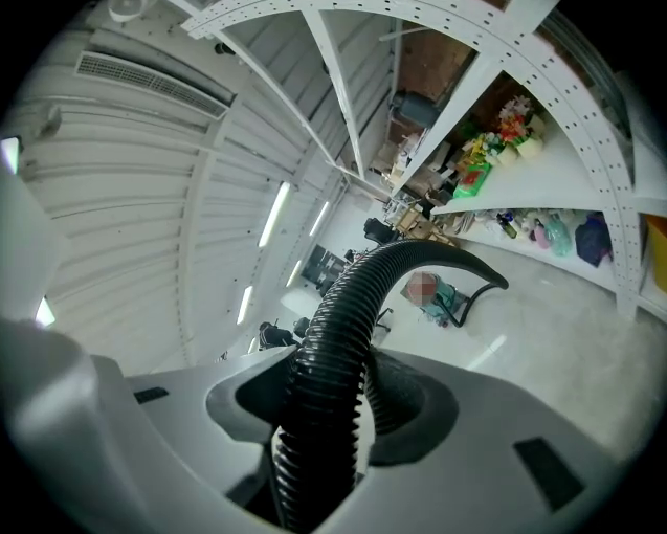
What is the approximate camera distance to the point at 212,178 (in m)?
1.487

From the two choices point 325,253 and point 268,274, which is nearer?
point 268,274

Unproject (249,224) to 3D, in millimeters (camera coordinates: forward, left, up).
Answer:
(2664, 1530, 785)

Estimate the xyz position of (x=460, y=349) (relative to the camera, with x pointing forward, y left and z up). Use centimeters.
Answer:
(87.2, -90.4, -57.8)

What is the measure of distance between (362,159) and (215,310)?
148.17 inches

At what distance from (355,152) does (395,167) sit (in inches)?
16.76

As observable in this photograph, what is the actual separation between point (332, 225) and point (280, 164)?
10.631 ft

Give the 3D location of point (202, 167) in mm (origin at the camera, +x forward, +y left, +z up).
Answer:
(1150, 1281, 997)

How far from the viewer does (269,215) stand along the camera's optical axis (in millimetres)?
2420

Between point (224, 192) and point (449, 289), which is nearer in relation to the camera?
point (449, 289)

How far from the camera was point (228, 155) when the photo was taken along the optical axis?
1.497 metres

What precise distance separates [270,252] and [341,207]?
3.040m

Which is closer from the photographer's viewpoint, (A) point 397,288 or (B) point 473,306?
(B) point 473,306

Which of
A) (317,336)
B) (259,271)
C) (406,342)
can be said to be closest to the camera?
(317,336)

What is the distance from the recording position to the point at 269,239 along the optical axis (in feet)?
11.396

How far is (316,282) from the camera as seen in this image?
581.3 centimetres

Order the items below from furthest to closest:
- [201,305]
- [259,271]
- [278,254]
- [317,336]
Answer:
[278,254], [259,271], [201,305], [317,336]

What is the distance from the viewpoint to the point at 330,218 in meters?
5.544

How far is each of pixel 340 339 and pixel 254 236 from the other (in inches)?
134.50

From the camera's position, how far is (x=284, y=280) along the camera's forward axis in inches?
218.94

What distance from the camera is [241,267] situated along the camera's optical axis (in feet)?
10.305

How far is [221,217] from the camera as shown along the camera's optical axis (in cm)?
196.7

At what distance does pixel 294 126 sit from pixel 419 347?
3.514m
